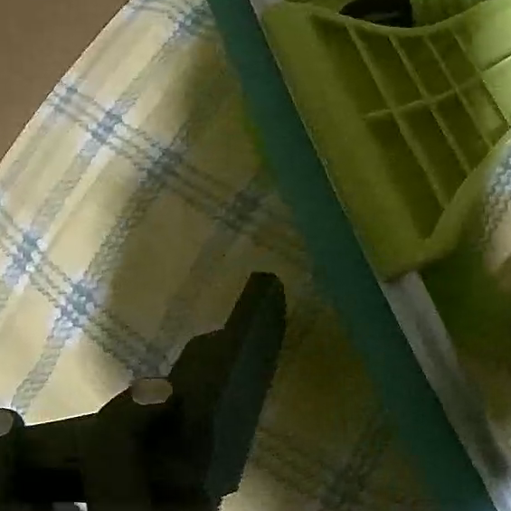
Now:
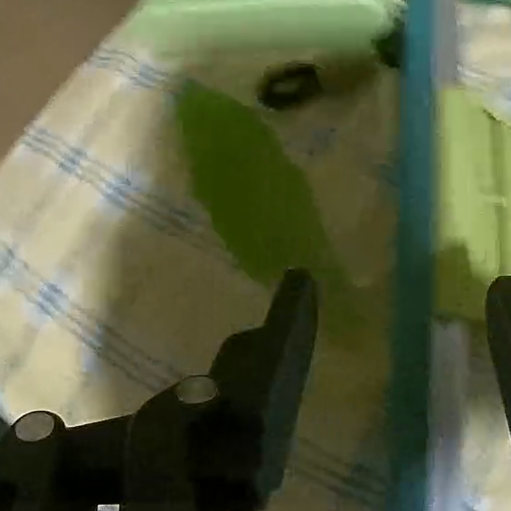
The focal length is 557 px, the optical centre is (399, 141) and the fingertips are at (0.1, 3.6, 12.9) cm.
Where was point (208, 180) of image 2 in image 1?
[278, 158]
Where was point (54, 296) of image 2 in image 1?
[82, 299]
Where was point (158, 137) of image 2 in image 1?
[215, 100]
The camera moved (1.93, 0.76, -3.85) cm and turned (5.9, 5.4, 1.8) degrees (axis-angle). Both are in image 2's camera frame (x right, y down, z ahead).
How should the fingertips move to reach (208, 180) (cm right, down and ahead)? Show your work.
In image 1: (278, 158)
Lens distortion: small
With the camera's turn undone = (278, 158) rotated by (-5.9, -5.4, -1.8) degrees = (222, 222)
Parallax in y = 222 - 180 = 42 px
Pixels from centre = 222 - 141 = 81 px
Depth = (focal length · move down - pixels from centre · move ahead) / parallax = (557 · 0.76 - 81 · (-3.85)) / 42 = (423.32 - (-311.85)) / 42 = 735.17 / 42 = 17.5 cm
Right of the camera ≈ -6.2 cm
Down from the camera ≈ 1.3 cm
Offset = (right, down, depth) - fingertips = (-6.2, 1.3, 17.5) - (0.1, 3.6, 12.9) = (-6.3, -2.3, 4.6) cm
Between the fingers? no
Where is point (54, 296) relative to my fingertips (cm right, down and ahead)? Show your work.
In image 1: (82, 299)
Lens distortion: significant, but it mostly cancels in the depth
With the camera's turn undone = (82, 299) rotated by (-5.9, -5.4, -1.8) degrees = (1, 387)
Parallax in y = 387 - 296 = 91 px
Pixels from centre = 387 - 141 = 246 px
Depth = (focal length · move down - pixels from centre · move ahead) / parallax = (557 · 0.76 - 246 · (-3.85)) / 91 = (423.32 - (-947.1)) / 91 = 1370.42 / 91 = 15.1 cm
Right of the camera ≈ -11.2 cm
Down from the camera ≈ 5.0 cm
Offset = (right, down, depth) - fingertips = (-11.2, 5.0, 15.1) - (0.1, 3.6, 12.9) = (-11.3, 1.4, 2.2) cm
Between the fingers? no
